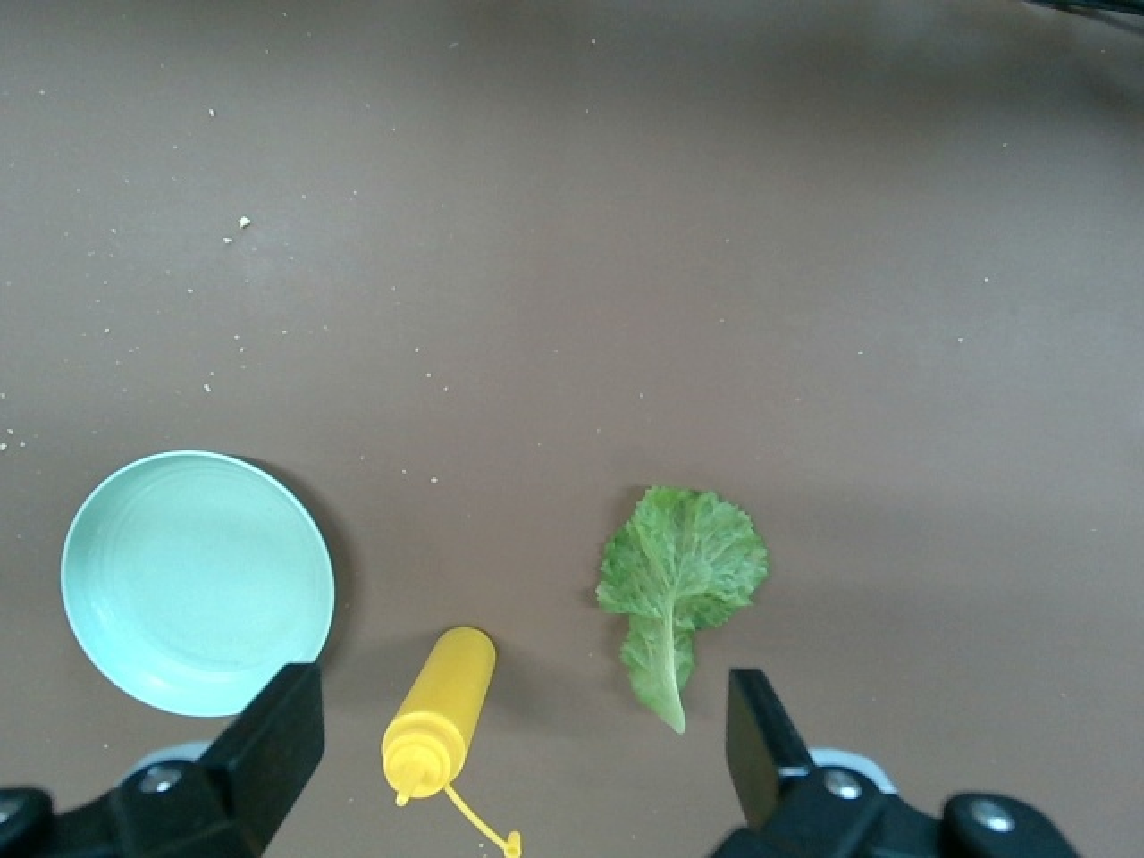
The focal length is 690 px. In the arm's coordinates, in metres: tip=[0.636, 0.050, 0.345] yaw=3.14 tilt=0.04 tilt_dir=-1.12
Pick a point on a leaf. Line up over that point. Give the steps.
Leaf: at (685, 563)
Going straight down, the gripper lands at: (566, 476)
Error right in the image ≈ 0.085 m
Error up in the image ≈ -0.062 m
Image right, in the arm's axes = (cos(yaw), sin(yaw)) = (cos(3.14), sin(3.14)) = (-1.000, 0.002)
Image up, in the arm's axes = (-sin(yaw), cos(yaw)) = (-0.002, -1.000)
Move = error right · image right + error up · image up = 0.085 · (-1.000, 0.002) + (-0.062) · (-0.002, -1.000) = (-0.085, 0.062) m
Goal = tip + move = (0.636, 0.050) + (-0.085, 0.062) = (0.551, 0.112) m
Distance to move = √((-0.085)² + 0.062²) = 0.105 m
Lined up to begin with (within 0.02 m)? 0.105 ≥ 0.02, so no
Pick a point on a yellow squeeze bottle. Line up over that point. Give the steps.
Yellow squeeze bottle: at (426, 740)
Going straight down, the gripper lands at: (566, 476)
Error right in the image ≈ -0.074 m
Error up in the image ≈ -0.123 m
Image right, in the arm's axes = (cos(yaw), sin(yaw)) = (cos(3.14), sin(3.14)) = (-1.000, 0.002)
Image up, in the arm's axes = (-sin(yaw), cos(yaw)) = (-0.002, -1.000)
Move = error right · image right + error up · image up = -0.074 · (-1.000, 0.002) + (-0.123) · (-0.002, -1.000) = (0.074, 0.123) m
Goal = tip + move = (0.636, 0.050) + (0.074, 0.123) = (0.710, 0.173) m
Distance to move = √(0.074² + 0.123²) = 0.144 m
Lined up to begin with (within 0.02 m)? 0.144 ≥ 0.02, so no
